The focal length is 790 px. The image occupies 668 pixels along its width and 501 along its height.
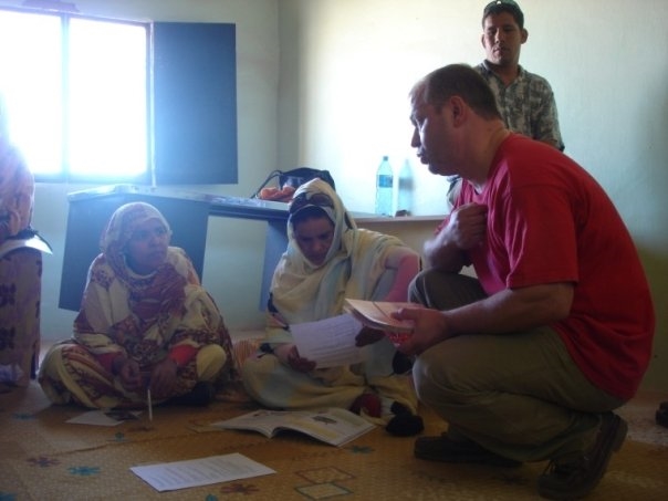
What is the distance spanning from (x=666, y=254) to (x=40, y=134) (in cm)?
338

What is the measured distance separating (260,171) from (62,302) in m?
1.78

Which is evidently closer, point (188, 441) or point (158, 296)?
point (188, 441)

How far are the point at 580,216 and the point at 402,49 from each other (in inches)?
108

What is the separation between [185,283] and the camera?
2.79 metres

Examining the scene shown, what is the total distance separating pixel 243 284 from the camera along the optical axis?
16.5 feet

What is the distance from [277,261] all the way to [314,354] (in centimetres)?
183

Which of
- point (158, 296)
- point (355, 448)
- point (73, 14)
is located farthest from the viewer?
point (73, 14)

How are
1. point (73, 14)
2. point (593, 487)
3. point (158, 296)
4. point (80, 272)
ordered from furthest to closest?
1. point (73, 14)
2. point (80, 272)
3. point (158, 296)
4. point (593, 487)

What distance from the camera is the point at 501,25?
300 centimetres

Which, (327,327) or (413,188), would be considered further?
(413,188)

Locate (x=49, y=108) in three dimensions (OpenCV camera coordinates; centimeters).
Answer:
(-164, -81, 452)

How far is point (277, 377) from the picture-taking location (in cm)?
254

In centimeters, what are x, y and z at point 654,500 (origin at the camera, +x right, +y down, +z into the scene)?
(68, 53, 166)

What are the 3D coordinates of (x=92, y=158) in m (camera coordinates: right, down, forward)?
(-1.43, -0.54, 4.65)

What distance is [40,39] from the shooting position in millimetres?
4438

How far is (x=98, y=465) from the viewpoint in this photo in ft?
6.22

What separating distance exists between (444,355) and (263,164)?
3.70 meters

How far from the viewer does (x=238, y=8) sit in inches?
198

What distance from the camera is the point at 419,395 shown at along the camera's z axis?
1.74 m

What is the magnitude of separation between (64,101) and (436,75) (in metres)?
3.36

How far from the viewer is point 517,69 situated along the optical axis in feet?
10.0
